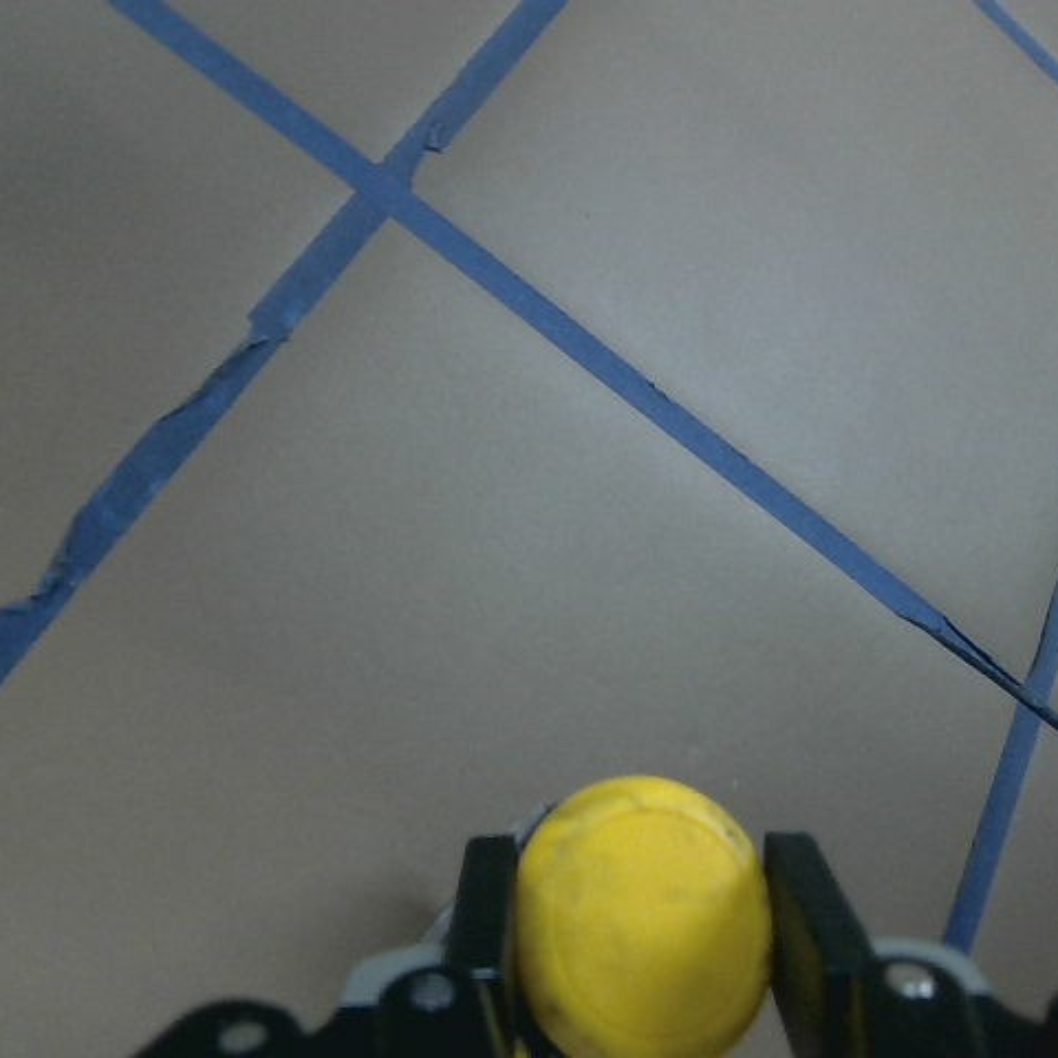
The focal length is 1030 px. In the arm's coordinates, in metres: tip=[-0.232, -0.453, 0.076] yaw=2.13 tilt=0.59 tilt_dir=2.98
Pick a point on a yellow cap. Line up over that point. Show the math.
Yellow cap: pixel (642, 926)
Spot straight below the gripper: (637, 898)
Gap right in the picture ≈ -0.008 m
Gap up in the picture ≈ -0.003 m
Picture right, in the arm's axes = (cos(yaw), sin(yaw)) = (cos(2.13), sin(2.13)) = (-0.531, 0.848)
Picture up, in the arm's axes = (-sin(yaw), cos(yaw)) = (-0.848, -0.531)
Move = gap right × picture right + gap up × picture up = -0.008 × (-0.531, 0.848) + (-0.003) × (-0.848, -0.531) = (0.007, -0.005) m
New position = tip + move = (-0.232, -0.453) + (0.007, -0.005) = (-0.225, -0.458) m
Length of the move = √(0.007² + (-0.005)²) = 0.009 m
Lined up to begin with (within 0.02 m)? 0.009 < 0.02, so yes
